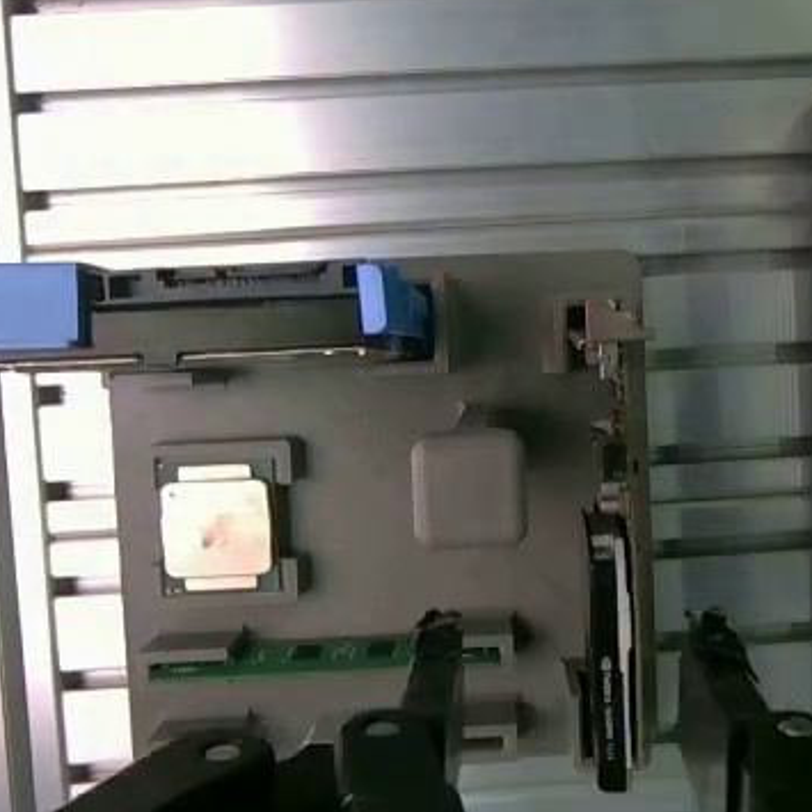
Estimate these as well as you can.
Planning a pinch grasp on the square processor socket at (211, 520): how wide is it?
4.2 cm
